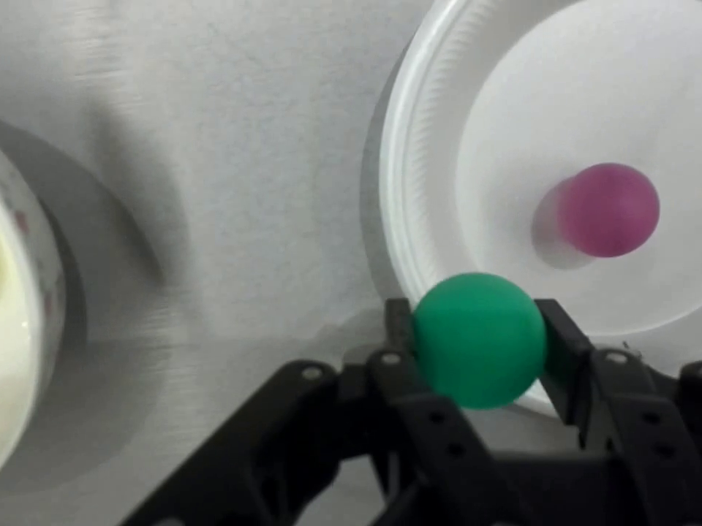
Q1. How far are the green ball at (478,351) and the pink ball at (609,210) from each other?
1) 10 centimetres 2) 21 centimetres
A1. 1) 10 centimetres

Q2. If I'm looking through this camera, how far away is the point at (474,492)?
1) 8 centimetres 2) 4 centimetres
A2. 1) 8 centimetres

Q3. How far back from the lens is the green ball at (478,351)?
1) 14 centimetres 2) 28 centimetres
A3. 1) 14 centimetres

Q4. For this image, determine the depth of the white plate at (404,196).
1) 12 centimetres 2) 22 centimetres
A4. 2) 22 centimetres

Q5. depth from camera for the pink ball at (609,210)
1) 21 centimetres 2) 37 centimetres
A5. 1) 21 centimetres

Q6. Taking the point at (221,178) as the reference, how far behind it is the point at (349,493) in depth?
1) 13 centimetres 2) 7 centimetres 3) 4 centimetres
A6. 3) 4 centimetres

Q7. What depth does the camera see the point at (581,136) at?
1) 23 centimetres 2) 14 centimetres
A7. 1) 23 centimetres

